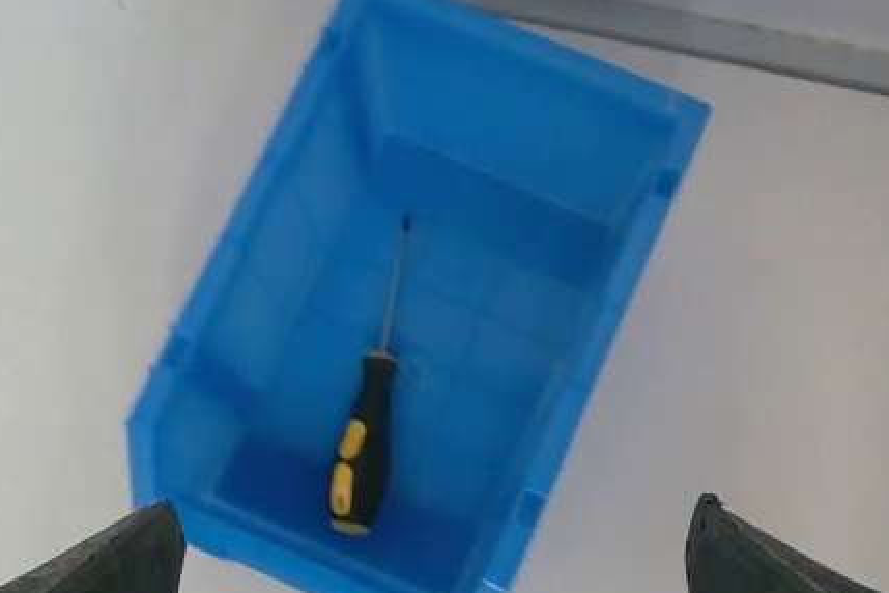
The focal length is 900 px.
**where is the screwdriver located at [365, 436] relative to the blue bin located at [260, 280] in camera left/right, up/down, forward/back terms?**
0.040 metres to the right; 0.065 metres down; 0.044 metres forward

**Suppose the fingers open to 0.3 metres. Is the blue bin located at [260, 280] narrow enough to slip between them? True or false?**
true

